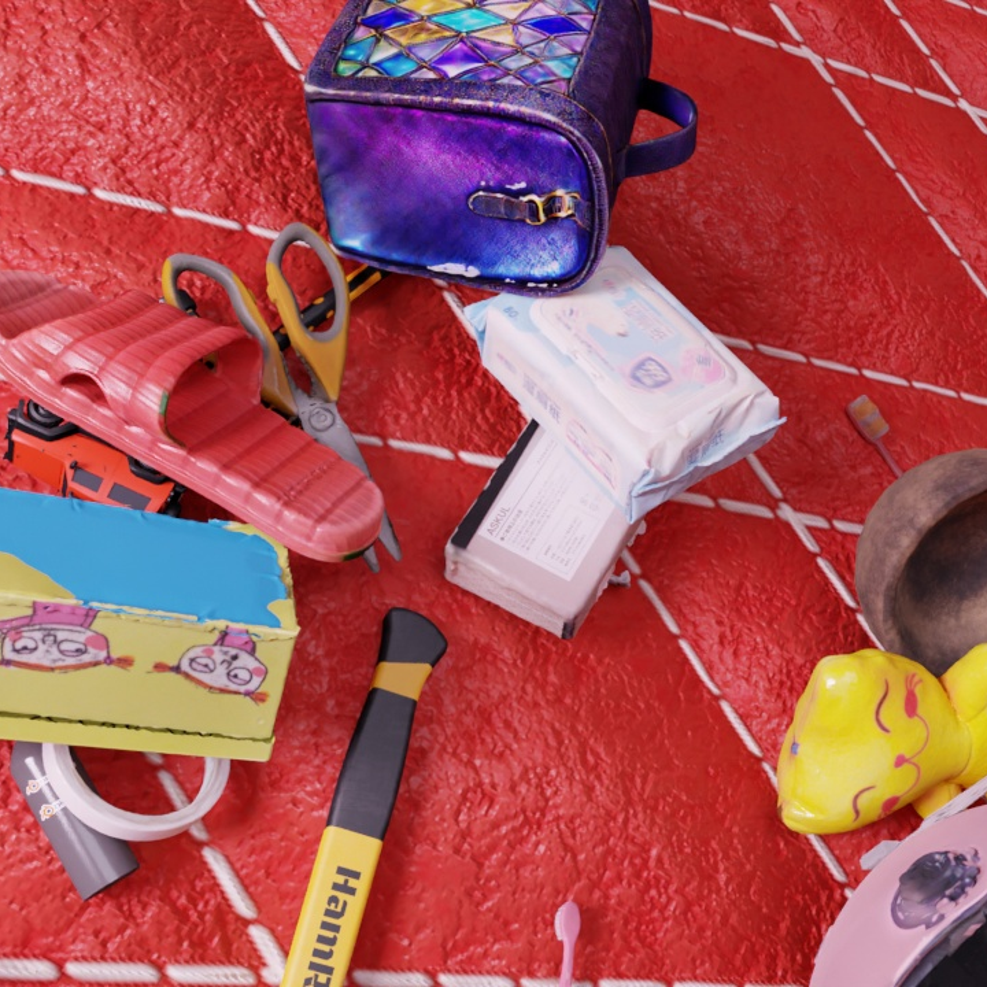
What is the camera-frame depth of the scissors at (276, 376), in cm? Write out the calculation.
Edge pixels: (161, 267), (371, 482)
True size across the line of sight ~ 17.6 cm
Size in pixels = sqrt((371 - 161)**2 + (482 - 267)**2) = 301 px
Focal length ~ 1260 px
Distance from the camera = focal length * true size / size in pixels = 1260 * 17.6 / 301 = 73.7 cm
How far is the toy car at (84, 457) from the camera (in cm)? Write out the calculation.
Edge pixels: (6, 418), (179, 515)
True size across the line of sight ~ 10.6 cm
Size in pixels = sqrt((179 - 6)**2 + (515 - 418)**2) = 198 px
Distance from the camera = focal length * true size / size in pixels = 1260 * 10.6 / 198 = 67.5 cm
